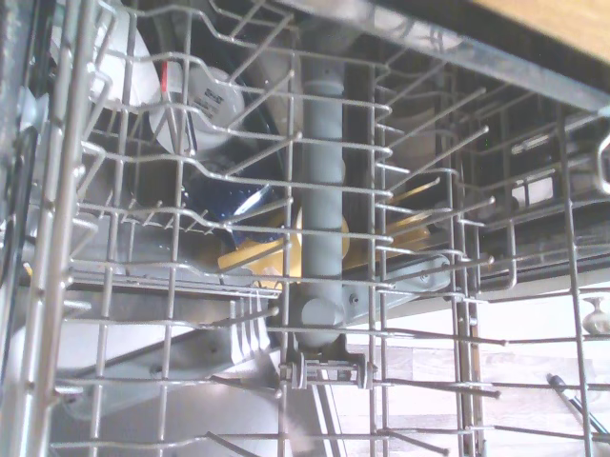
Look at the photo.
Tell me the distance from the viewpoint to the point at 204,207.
0.623 m

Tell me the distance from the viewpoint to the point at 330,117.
0.393 m

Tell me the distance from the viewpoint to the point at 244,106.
0.617 m

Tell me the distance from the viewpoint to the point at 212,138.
0.618 m

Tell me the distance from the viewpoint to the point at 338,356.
0.371 m

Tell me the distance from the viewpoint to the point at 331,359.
0.369 m

